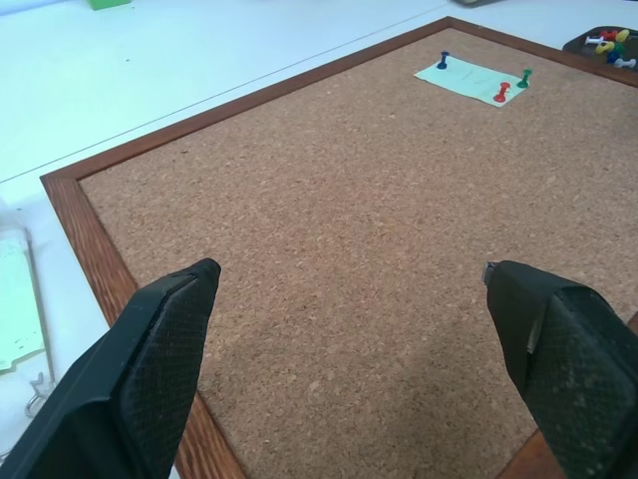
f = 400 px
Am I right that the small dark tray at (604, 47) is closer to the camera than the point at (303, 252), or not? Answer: No
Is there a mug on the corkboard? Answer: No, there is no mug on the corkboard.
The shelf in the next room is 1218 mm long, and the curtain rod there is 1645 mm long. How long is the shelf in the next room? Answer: 1218 mm
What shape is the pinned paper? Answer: The pinned paper is roughly rectangular.
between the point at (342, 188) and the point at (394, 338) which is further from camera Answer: point at (342, 188)
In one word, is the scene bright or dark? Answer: Bright
